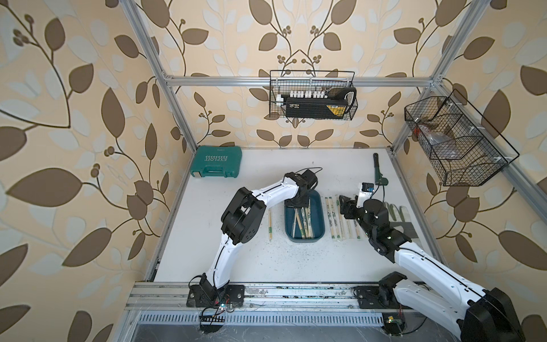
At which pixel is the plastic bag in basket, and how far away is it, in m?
(434, 136), 0.746 m
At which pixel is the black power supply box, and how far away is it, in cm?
(296, 108), 85.1 cm
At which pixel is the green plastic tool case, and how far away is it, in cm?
(224, 161), 111.0 cm
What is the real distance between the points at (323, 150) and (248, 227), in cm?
79.8
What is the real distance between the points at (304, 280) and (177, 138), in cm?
90.9
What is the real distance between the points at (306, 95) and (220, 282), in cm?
72.8
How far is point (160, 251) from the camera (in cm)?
91.7
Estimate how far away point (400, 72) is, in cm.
90.9
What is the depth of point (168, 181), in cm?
101.0
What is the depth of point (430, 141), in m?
0.74
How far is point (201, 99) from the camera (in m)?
1.02
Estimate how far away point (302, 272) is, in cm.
81.8
